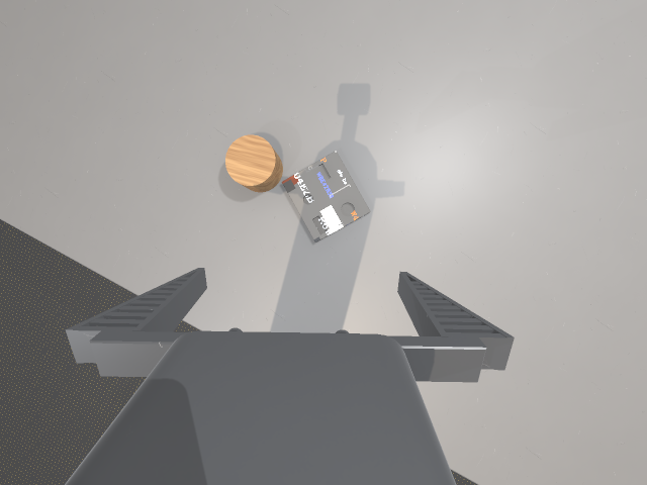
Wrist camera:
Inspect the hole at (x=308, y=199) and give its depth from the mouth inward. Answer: 0.2 inches.
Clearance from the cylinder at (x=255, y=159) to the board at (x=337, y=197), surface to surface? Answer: 0.2 inches.
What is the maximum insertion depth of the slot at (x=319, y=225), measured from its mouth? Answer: 0.2 inches.
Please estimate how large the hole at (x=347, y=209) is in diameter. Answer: 0.6 inches.
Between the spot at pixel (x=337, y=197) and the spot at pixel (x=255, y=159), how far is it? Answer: 4.0 inches.
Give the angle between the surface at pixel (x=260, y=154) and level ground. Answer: 0°.
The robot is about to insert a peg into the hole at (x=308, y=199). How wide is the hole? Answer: 0.5 inches.
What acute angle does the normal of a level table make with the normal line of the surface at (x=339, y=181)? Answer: 0°.
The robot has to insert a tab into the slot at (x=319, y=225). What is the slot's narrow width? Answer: 0.4 inches.
